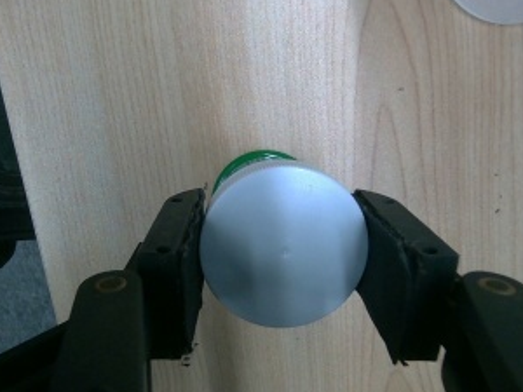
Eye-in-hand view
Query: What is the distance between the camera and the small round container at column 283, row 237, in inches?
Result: The camera sees the small round container at column 283, row 237 at a depth of 3.1 in.
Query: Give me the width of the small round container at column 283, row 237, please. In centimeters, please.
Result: The span of the small round container at column 283, row 237 from edge to edge is 3.6 cm.
